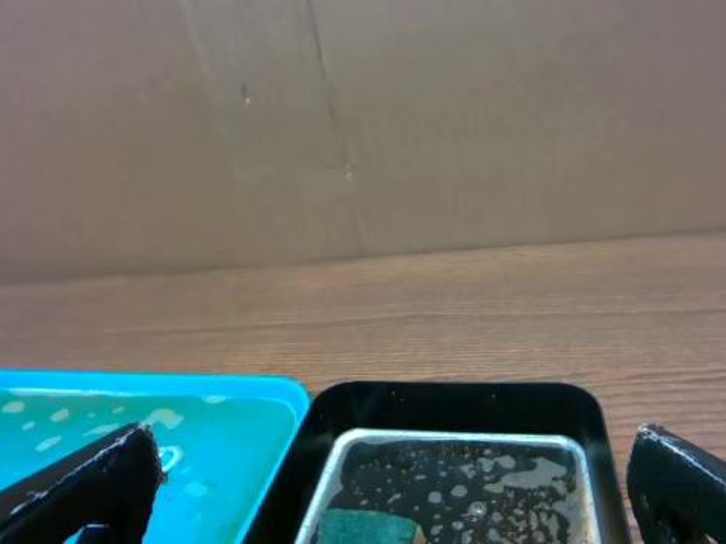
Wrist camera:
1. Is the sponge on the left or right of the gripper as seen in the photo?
left
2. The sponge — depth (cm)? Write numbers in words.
twenty-six centimetres
